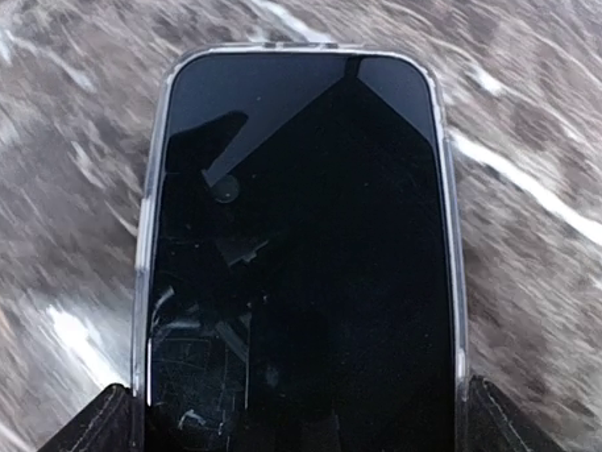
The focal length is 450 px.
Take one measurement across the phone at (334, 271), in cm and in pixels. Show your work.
Actual size ≈ 7.6 cm
Endpoints: (137, 271), (461, 271)
Size in pixels = 461 - 137 = 324 px
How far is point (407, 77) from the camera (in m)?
0.118
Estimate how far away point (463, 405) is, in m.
0.082
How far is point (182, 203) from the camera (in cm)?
10.4
